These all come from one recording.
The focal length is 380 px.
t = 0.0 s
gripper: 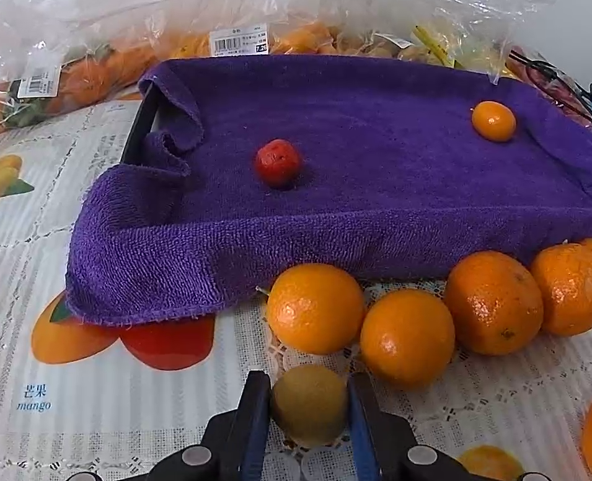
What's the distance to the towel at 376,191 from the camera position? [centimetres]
20.1
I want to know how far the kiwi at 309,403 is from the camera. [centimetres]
10.1
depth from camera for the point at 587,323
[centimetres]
12.4
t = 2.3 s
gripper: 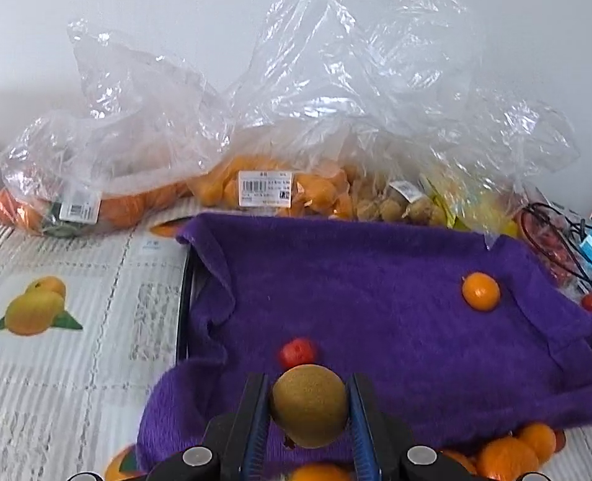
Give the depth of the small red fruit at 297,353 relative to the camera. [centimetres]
22.7
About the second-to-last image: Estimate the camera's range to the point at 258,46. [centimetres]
32.4
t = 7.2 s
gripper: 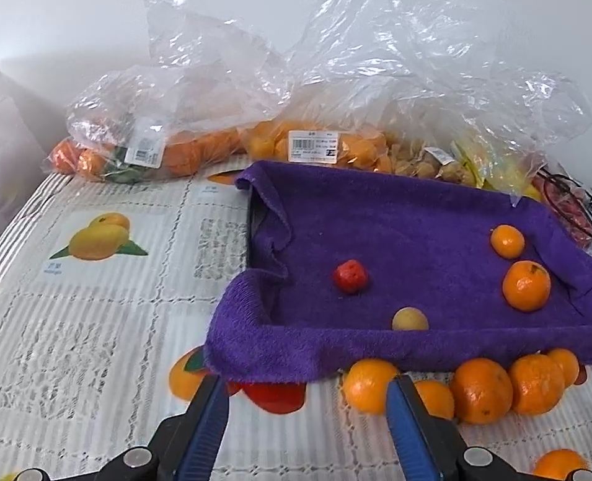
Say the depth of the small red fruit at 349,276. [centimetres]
26.3
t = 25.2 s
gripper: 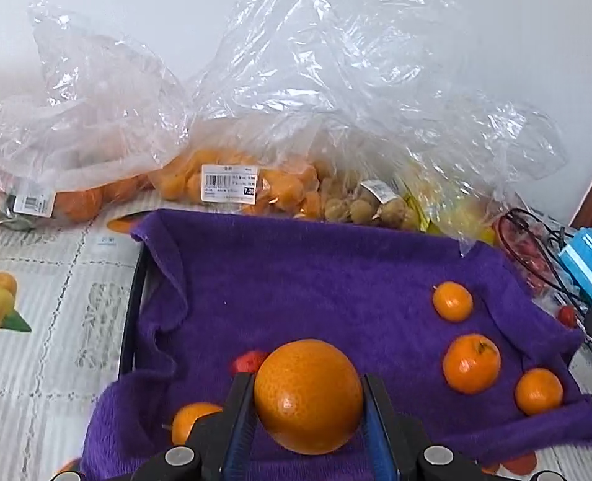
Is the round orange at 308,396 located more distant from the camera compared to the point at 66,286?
no
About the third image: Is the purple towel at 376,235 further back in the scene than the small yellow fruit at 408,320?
yes
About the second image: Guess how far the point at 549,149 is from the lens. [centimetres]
28.0
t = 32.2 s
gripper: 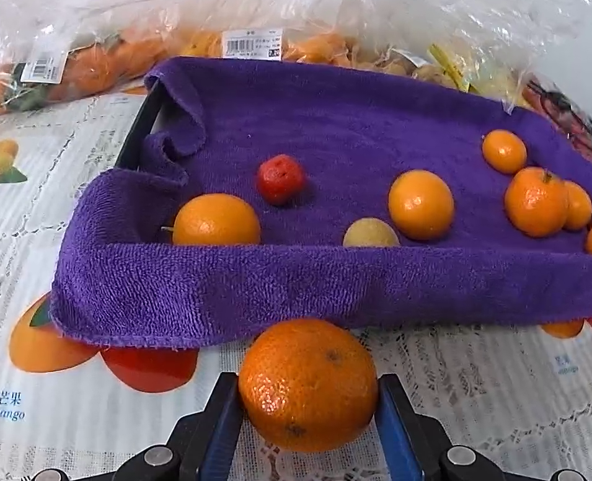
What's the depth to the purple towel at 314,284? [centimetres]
12.3
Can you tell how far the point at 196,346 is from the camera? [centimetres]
12.0
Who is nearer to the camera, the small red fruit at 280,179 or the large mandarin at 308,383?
large mandarin
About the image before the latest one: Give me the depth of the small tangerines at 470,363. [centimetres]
23.3
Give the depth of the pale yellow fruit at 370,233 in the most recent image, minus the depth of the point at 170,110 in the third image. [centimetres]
-16.3
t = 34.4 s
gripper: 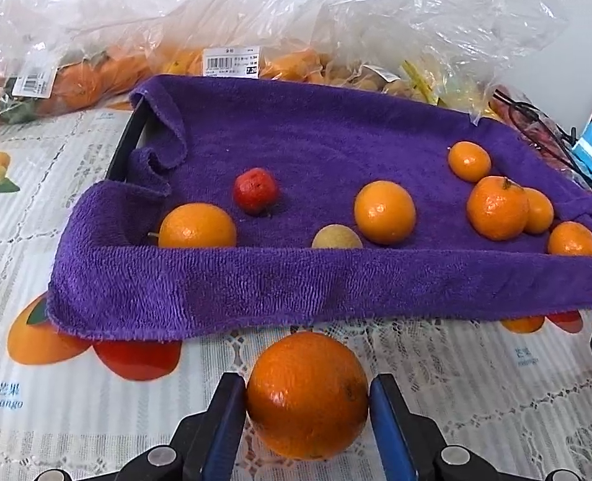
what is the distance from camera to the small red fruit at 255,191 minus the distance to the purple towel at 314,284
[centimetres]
5.1
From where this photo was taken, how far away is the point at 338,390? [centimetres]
10.0
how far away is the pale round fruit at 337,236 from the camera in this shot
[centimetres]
17.2
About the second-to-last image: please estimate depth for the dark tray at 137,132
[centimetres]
17.7
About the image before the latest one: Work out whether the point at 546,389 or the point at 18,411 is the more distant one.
point at 546,389
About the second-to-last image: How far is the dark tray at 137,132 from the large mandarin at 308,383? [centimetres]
15.0
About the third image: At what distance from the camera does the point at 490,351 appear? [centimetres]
21.5
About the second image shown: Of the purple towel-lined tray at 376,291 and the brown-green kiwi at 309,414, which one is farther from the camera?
purple towel-lined tray
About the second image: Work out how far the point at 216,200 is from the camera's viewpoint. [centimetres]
39.2
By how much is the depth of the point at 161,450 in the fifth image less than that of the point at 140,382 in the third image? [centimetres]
12.8
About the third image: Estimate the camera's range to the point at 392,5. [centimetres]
24.4
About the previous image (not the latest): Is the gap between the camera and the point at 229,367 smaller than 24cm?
yes
